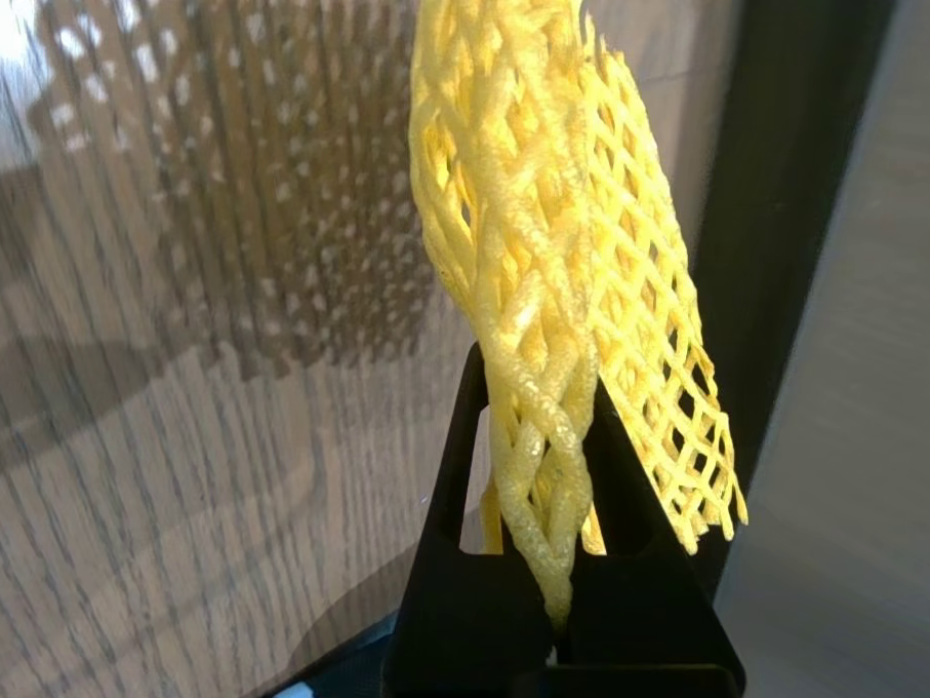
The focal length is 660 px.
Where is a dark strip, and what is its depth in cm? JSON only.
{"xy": [809, 42], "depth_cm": 27.7}
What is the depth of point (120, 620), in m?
0.194
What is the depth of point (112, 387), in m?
0.165
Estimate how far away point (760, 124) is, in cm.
30.4
